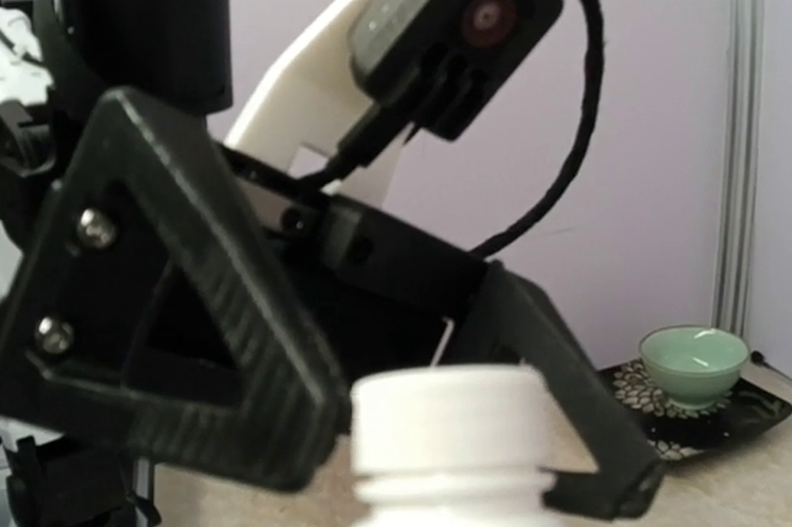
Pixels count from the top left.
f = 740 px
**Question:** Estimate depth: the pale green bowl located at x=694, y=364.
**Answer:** Approx. 797 mm

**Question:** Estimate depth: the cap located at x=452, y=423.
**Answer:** Approx. 83 mm

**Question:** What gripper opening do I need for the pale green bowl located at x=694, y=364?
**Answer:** Approx. 113 mm

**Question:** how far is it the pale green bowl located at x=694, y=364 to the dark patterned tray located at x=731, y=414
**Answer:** Approx. 77 mm

